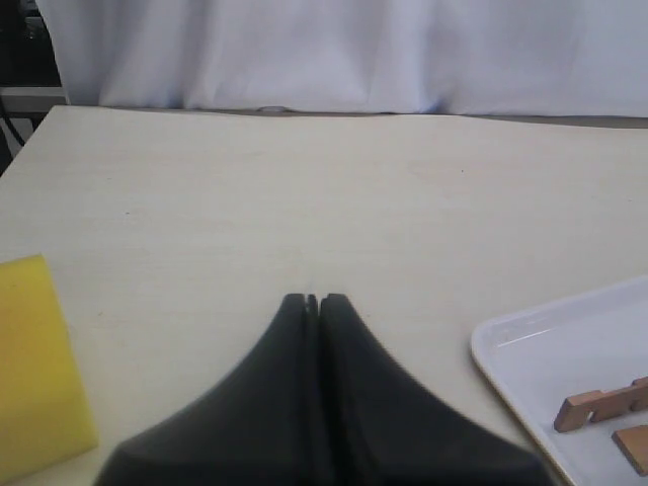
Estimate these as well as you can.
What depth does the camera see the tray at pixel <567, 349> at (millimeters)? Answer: 347 mm
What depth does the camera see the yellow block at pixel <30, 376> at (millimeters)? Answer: 249 mm
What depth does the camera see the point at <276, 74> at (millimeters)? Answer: 630 mm
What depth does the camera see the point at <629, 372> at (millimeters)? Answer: 332 mm
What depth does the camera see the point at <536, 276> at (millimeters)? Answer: 413 mm
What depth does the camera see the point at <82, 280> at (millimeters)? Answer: 393 mm
